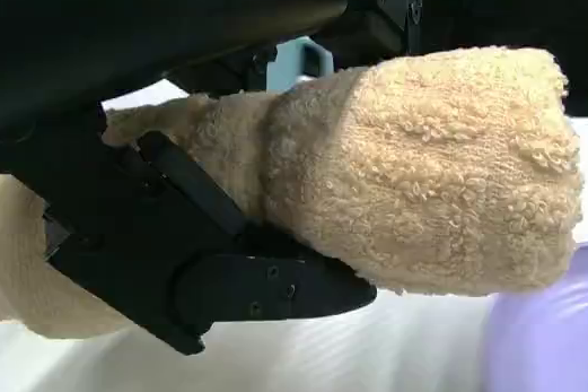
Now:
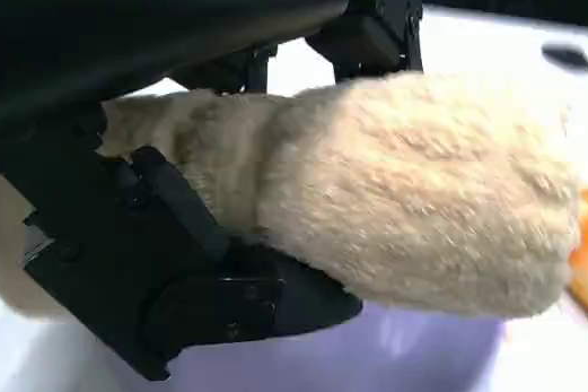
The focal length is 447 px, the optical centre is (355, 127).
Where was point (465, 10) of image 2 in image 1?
out of view
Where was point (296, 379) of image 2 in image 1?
out of view
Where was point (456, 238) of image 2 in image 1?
moved
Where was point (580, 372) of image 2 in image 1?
out of view
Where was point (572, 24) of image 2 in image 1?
out of view
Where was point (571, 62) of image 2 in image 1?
out of view
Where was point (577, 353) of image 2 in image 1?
out of view
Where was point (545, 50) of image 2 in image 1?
out of view
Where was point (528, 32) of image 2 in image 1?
out of view
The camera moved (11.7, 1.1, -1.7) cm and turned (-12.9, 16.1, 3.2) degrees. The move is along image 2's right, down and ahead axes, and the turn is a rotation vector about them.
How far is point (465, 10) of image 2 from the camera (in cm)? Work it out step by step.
Match in image 1: out of view, so can't triangulate
Estimated depth ≈ 79.9 cm
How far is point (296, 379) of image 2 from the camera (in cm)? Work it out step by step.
Match in image 1: out of view, so can't triangulate
Estimated depth ≈ 18.4 cm
